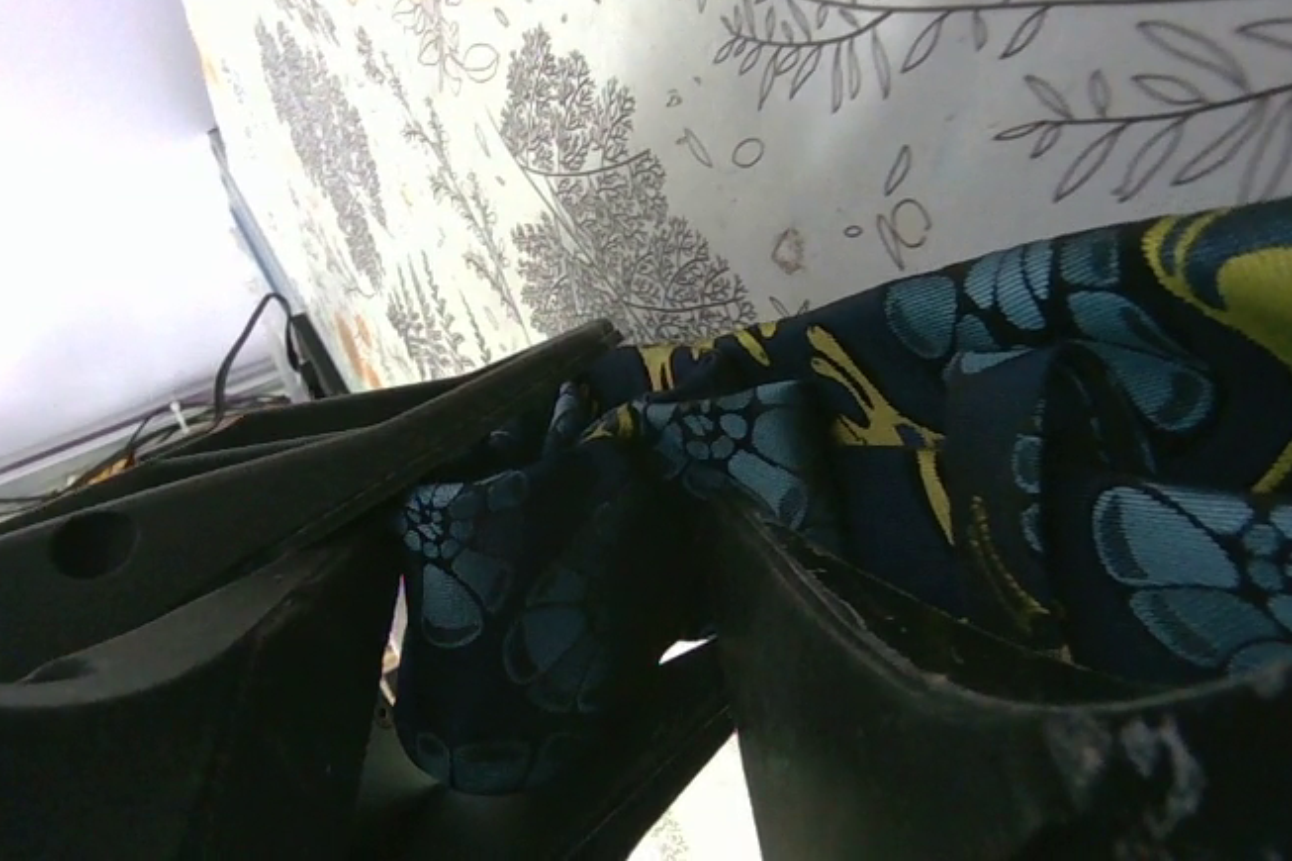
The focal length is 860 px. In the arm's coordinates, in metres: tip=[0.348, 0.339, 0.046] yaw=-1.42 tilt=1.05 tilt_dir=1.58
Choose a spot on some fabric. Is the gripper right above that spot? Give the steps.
Fabric: at (1067, 430)
Spot straight below the gripper: (724, 425)
Gap right in the picture ≈ 0.060 m
Gap up in the picture ≈ 0.058 m
Picture right, in the arm's axes = (cos(yaw), sin(yaw)) = (cos(-1.42), sin(-1.42)) = (0.150, -0.989)
Picture up, in the arm's axes = (-sin(yaw), cos(yaw)) = (0.989, 0.150)
Move = gap right · picture right + gap up · picture up = 0.060 · (0.150, -0.989) + 0.058 · (0.989, 0.150) = (0.066, -0.051) m
Goal = tip + move = (0.348, 0.339) + (0.066, -0.051) = (0.414, 0.288) m
Length of the move = √(0.066² + (-0.051)²) = 0.083 m
Lined up (within 0.02 m)? 0.083 ≥ 0.02, so no
